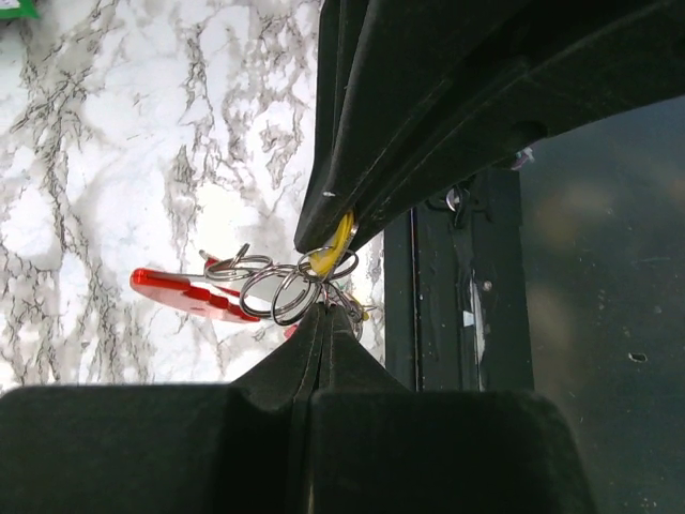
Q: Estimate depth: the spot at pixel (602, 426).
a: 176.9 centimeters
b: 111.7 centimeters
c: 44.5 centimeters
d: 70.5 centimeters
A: c
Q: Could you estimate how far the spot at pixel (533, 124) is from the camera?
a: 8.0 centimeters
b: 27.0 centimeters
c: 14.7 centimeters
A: a
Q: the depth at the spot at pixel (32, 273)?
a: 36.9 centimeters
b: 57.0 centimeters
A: a
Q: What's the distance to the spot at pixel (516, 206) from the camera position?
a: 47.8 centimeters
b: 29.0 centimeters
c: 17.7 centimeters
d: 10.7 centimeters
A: a
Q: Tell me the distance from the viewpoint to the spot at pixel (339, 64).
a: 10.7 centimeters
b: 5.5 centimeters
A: a
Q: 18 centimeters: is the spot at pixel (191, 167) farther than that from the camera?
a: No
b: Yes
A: b
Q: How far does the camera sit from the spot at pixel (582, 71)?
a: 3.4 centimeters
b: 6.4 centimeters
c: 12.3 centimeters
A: b
